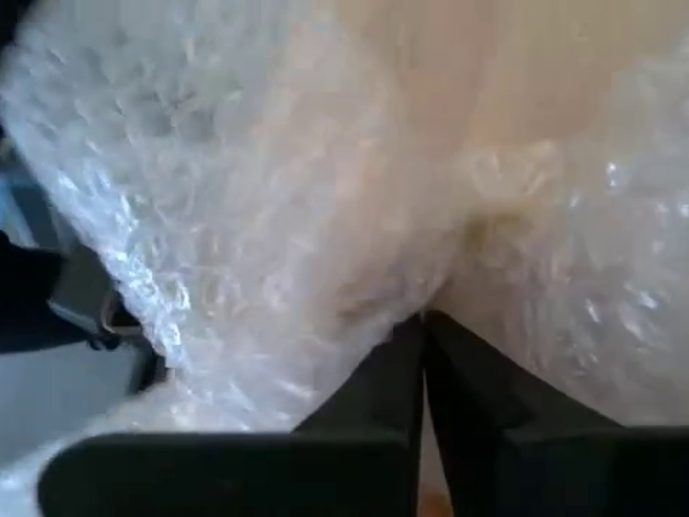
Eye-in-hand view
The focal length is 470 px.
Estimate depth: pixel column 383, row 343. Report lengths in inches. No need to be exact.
3 in
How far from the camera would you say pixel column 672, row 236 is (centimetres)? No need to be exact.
13 cm
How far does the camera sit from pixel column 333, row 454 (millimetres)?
34 mm
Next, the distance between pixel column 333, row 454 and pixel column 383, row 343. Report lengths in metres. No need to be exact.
0.05 m
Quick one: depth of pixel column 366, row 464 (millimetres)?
34 mm
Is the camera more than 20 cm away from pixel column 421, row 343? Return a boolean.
false
